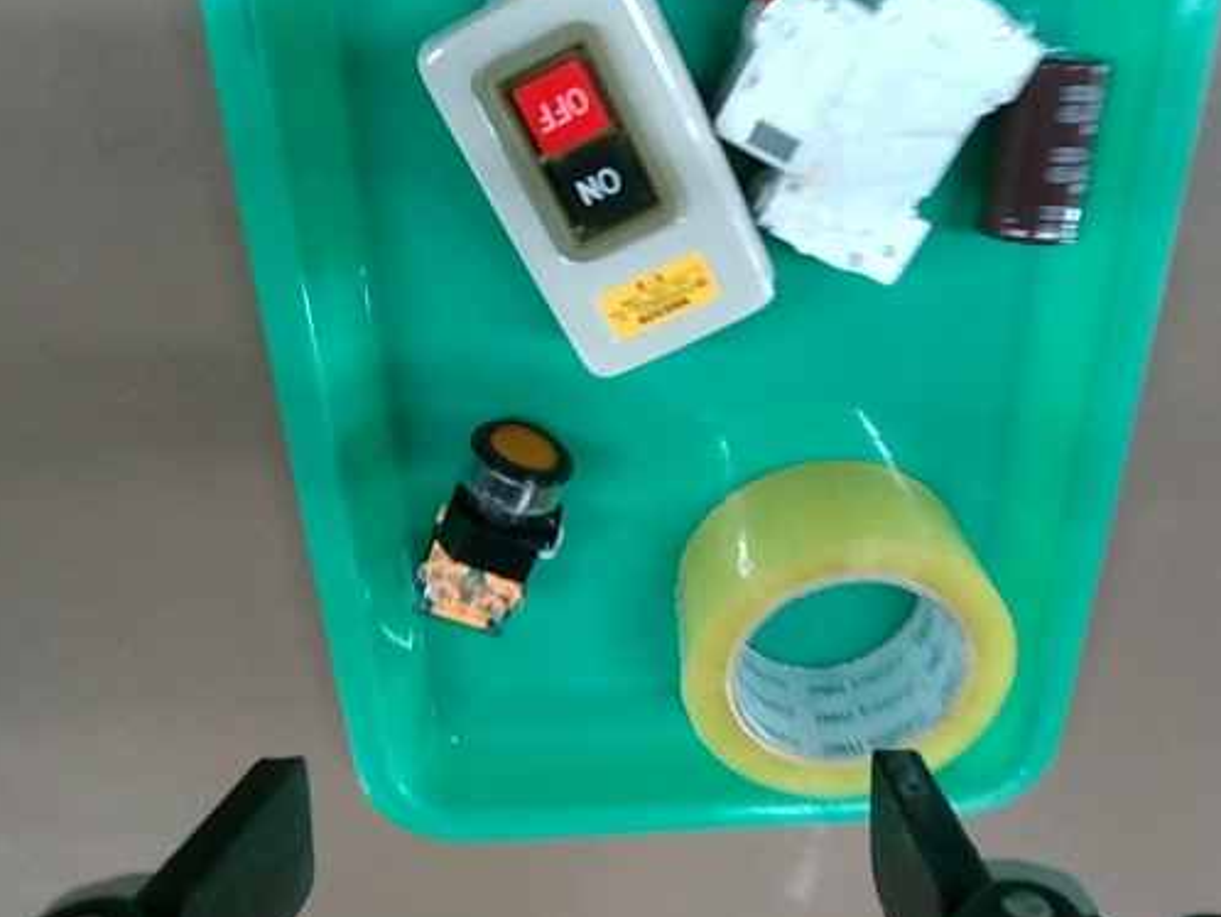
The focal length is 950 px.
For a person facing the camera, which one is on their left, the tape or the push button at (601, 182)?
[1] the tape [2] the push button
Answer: [1] the tape
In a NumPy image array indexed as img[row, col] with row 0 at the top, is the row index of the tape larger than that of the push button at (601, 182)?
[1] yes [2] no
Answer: [1] yes
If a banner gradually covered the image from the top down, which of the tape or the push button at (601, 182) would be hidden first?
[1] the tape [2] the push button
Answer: [2] the push button
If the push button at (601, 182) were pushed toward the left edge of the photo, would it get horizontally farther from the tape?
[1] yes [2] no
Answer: [1] yes
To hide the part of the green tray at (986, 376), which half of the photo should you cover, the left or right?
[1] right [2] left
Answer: [1] right
